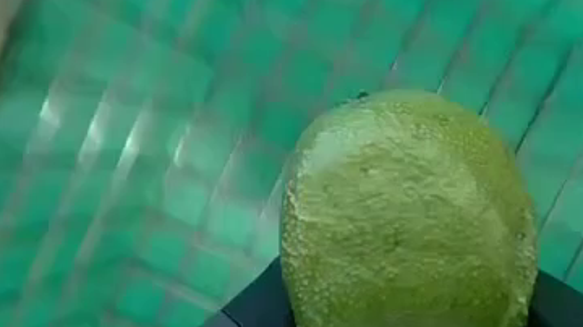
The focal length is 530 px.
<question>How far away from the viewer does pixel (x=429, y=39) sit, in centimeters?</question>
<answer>About 26 centimeters.</answer>
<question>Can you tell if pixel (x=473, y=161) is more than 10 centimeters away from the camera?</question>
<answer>No.</answer>
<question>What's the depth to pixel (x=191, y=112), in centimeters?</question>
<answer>About 28 centimeters.</answer>
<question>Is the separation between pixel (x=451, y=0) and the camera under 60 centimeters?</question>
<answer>Yes.</answer>
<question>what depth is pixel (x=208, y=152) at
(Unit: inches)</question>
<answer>About 11 inches.</answer>
